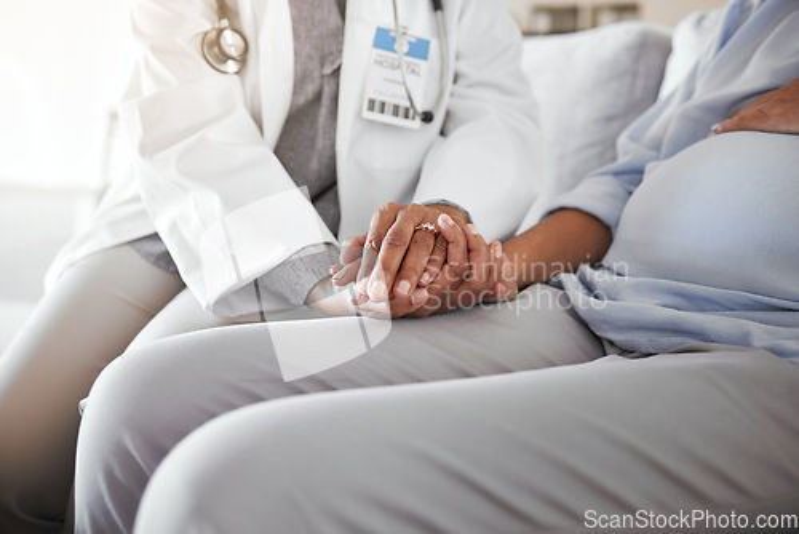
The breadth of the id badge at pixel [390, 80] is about 7 centimetres.
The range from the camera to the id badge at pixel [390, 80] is 96 centimetres.
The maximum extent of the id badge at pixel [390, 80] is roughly 10 centimetres.
